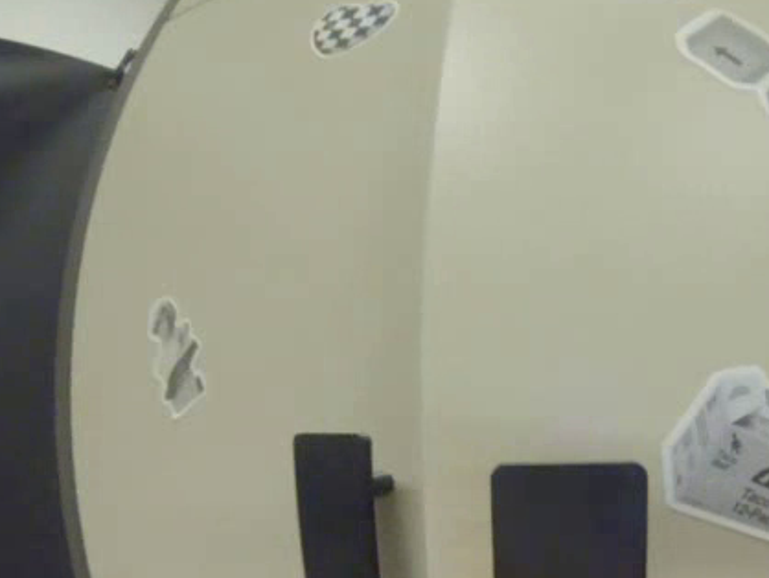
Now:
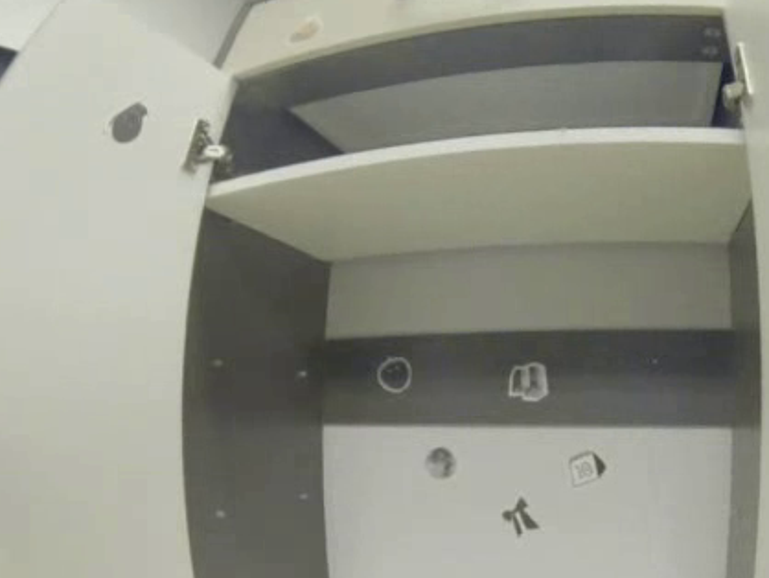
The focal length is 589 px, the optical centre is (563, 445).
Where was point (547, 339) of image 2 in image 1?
hidden
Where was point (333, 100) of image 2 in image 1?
hidden
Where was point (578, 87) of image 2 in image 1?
hidden
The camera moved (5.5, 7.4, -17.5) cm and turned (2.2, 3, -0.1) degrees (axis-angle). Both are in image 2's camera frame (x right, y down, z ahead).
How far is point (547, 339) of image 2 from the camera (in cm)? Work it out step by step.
Match in image 1: hidden, so can't triangulate
Depth ≈ 68.5 cm
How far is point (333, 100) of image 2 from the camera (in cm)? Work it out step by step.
Match in image 1: hidden, so can't triangulate
Depth ≈ 50.2 cm
